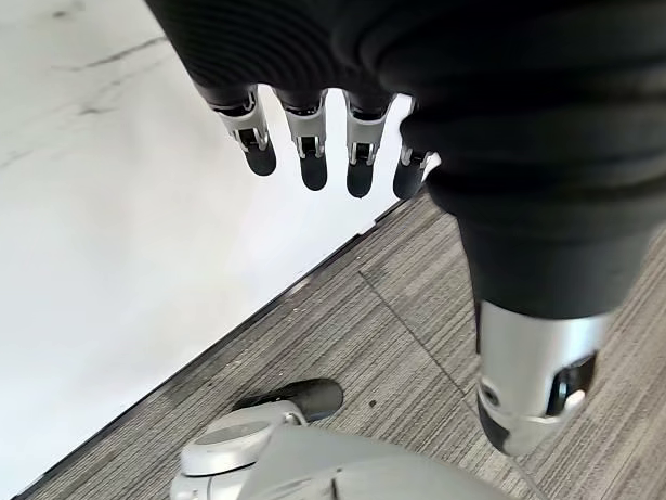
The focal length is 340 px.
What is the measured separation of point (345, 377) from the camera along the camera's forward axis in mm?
599

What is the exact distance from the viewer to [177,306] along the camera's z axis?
0.386 m

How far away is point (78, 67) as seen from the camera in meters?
0.163

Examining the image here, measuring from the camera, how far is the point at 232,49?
7.4cm

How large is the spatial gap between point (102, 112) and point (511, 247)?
208mm

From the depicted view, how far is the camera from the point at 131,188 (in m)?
0.229

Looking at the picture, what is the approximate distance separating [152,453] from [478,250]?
2.068 ft

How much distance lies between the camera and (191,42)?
73mm

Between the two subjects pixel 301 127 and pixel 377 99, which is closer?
pixel 377 99

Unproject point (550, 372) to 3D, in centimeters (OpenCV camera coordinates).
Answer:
(4.8, 2.7, 7.4)

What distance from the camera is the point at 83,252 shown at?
0.243 meters

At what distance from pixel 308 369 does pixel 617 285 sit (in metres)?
0.581

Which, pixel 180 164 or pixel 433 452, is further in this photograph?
pixel 433 452

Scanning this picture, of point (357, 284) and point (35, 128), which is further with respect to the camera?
point (357, 284)

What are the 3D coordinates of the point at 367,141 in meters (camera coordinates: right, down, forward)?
(0.016, -0.050, 0.160)

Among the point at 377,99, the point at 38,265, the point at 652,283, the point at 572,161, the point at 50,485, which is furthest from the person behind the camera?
the point at 652,283

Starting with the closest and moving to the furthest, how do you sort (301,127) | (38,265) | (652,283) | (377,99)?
(377,99), (301,127), (38,265), (652,283)

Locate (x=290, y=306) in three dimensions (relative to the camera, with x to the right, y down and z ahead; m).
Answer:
(-0.078, 0.105, 0.626)

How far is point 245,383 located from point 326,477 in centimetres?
45.8

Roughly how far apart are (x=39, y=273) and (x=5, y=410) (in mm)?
198

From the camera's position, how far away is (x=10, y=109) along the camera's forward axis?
6.12 inches

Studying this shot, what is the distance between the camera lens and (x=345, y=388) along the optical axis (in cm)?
59.5

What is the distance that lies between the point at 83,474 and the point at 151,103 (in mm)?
581
